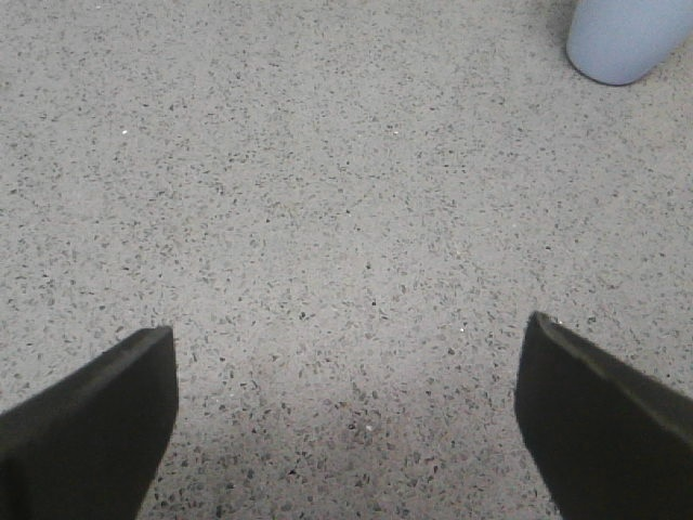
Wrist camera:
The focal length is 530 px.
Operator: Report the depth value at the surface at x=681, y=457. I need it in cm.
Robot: about 6.9 cm
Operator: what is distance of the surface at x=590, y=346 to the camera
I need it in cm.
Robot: about 9.5 cm
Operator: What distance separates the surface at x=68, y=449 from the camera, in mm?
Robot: about 74 mm
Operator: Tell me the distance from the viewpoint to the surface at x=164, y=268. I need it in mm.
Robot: about 247 mm
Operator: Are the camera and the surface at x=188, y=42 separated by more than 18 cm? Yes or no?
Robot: yes
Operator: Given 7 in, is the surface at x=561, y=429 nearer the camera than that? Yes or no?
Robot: yes
